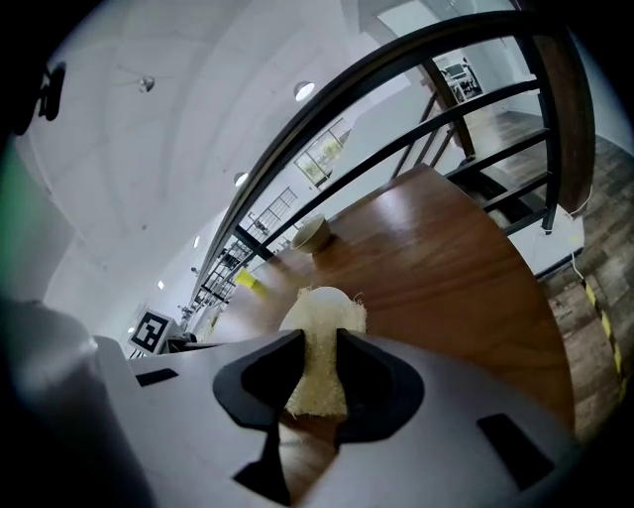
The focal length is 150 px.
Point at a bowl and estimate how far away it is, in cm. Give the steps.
Pixel: (311, 238)
Opposite edges: (299, 250), (327, 222)
Span in pixels = sqrt((327 - 299)^2 + (250 - 222)^2) = 40 px
Real span ≈ 9.1 cm
Distance from the camera = focal length * real span / span in pixels = 150 * 9.1 / 40 = 34.1 cm
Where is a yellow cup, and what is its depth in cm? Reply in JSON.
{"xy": [243, 278], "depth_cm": 58.6}
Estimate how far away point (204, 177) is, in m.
3.44
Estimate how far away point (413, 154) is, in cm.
141.1
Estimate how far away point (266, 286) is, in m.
0.48
